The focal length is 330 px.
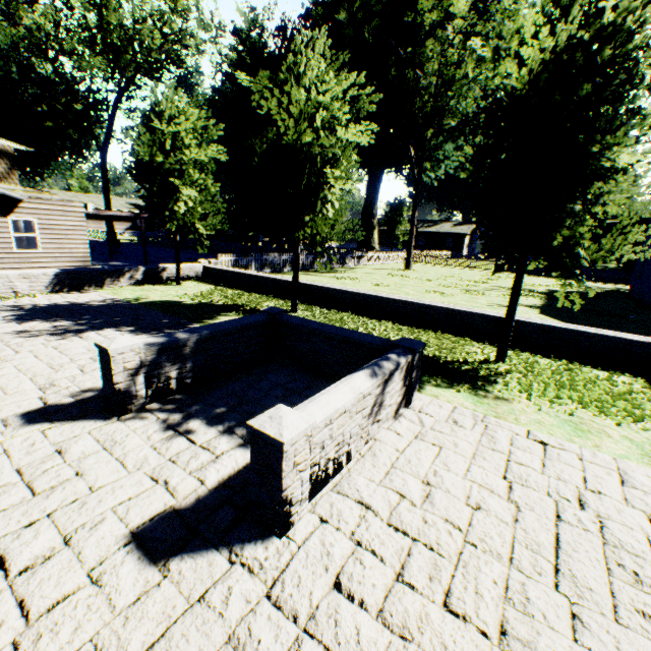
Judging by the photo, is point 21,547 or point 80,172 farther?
point 80,172

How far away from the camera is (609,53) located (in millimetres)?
5184

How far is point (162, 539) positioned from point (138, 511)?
0.47 meters

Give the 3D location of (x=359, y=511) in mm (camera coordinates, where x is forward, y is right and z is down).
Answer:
(3355, 351, 1914)

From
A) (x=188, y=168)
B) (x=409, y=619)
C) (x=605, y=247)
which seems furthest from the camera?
(x=188, y=168)

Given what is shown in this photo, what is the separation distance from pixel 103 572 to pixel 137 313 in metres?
8.72

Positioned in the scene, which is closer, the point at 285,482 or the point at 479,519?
the point at 285,482

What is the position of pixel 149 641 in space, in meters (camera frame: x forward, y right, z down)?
(2.20, -1.19, 2.13)

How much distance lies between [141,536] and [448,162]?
122 feet

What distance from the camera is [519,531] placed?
10.6 feet

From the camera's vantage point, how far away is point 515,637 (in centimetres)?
236

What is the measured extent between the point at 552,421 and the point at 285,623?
5.05m

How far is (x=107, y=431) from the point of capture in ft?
14.3

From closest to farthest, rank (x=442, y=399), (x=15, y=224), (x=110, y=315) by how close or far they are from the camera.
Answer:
(x=442, y=399)
(x=110, y=315)
(x=15, y=224)

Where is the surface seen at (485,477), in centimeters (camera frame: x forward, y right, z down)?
(396, 195, 185)

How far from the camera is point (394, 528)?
3.18 metres

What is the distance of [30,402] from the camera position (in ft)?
16.1

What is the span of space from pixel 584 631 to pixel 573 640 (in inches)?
5.6

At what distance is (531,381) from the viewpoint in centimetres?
675

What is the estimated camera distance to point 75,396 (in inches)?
203

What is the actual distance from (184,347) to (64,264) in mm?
16738

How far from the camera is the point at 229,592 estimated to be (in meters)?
2.53
